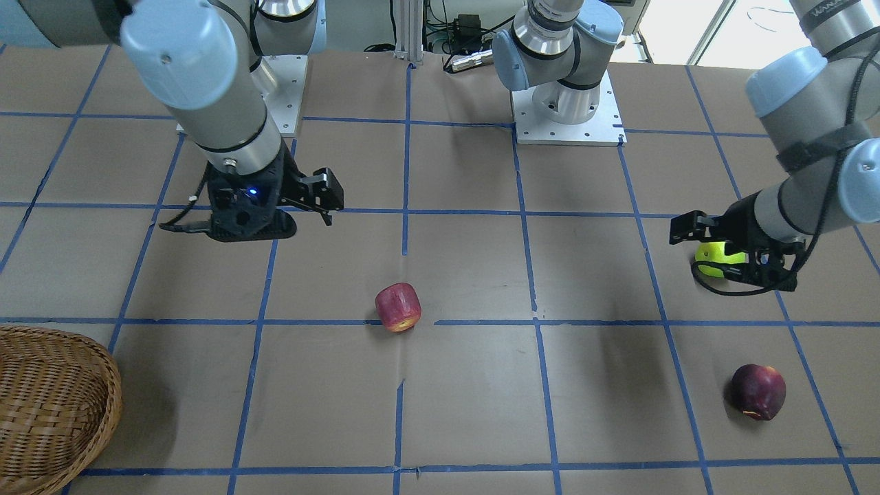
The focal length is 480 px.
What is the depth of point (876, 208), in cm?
46.0
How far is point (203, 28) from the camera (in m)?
0.352
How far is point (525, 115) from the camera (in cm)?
109.9
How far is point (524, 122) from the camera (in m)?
1.090
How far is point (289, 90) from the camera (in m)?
1.104
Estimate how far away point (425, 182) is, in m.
1.007
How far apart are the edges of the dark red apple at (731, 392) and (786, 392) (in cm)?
7.4
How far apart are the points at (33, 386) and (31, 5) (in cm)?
62.1
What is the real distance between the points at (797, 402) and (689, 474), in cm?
24.7
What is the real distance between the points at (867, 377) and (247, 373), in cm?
107.0
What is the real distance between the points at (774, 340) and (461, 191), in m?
0.644
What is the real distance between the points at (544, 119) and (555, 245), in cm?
32.7
